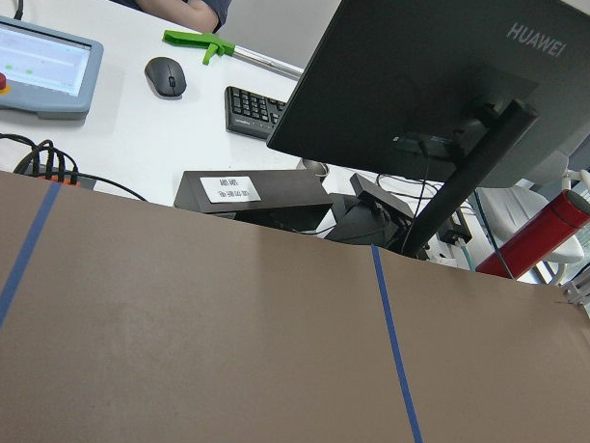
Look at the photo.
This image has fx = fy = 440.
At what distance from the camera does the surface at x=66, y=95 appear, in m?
0.686 metres
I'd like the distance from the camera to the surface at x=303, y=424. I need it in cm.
41.8 centimetres
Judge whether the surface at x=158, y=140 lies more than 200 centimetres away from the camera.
No
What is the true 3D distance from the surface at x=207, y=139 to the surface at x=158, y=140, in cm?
9.1 centimetres
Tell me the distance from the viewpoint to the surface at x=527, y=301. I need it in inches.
27.0 inches
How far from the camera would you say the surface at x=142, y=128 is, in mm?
751 millimetres
